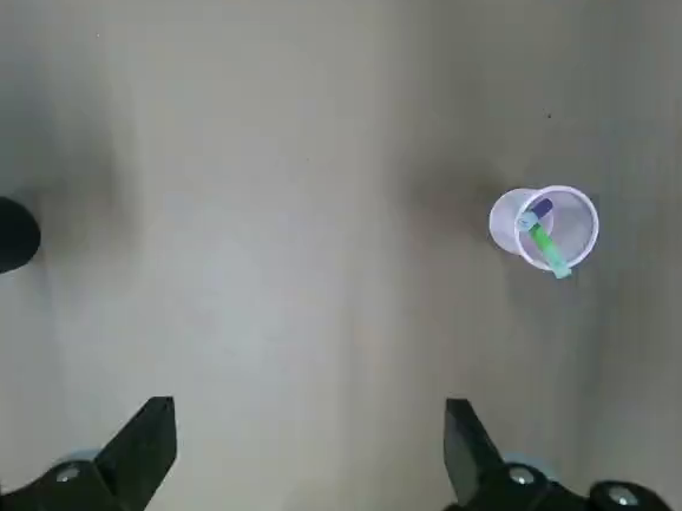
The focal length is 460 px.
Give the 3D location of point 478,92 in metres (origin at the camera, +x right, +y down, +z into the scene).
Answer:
(0.167, -0.197, 0.555)

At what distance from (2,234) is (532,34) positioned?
65.6 centimetres

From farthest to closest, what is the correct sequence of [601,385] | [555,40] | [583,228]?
[601,385]
[555,40]
[583,228]

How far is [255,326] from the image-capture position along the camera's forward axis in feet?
1.960

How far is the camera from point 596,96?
556 mm

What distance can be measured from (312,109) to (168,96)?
0.175 metres

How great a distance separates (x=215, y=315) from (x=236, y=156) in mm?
206

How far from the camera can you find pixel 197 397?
61.2 cm

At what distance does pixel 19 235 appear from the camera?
1.763ft

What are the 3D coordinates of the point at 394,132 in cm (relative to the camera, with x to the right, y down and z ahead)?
(6.6, -15.0, 56.2)

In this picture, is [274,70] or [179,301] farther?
[179,301]

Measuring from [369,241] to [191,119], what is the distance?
0.265 metres

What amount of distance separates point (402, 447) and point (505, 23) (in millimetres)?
558

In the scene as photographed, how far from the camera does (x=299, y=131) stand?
560 millimetres

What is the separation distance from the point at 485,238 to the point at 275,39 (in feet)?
1.163

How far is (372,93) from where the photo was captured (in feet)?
1.816

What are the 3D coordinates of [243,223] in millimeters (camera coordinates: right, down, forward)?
(-123, -40, 577)

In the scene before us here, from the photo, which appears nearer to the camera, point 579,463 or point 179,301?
point 179,301

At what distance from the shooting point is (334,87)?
552 millimetres

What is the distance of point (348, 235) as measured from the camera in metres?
0.581

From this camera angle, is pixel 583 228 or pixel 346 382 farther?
pixel 346 382

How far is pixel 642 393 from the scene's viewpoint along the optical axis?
617 millimetres

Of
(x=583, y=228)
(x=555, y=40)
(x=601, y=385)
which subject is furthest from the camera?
(x=601, y=385)
